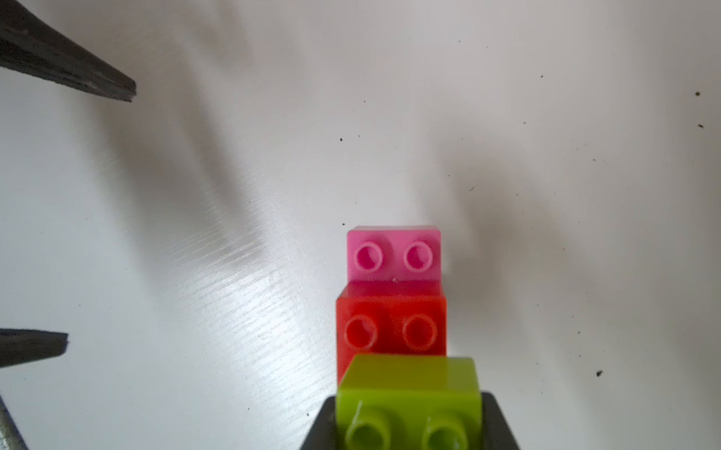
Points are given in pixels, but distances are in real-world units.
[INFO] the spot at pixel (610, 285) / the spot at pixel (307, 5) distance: 23.5 centimetres.
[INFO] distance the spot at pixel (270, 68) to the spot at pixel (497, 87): 13.3 centimetres.
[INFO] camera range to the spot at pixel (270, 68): 22.0 centimetres.
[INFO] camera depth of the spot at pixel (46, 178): 23.8 centimetres.
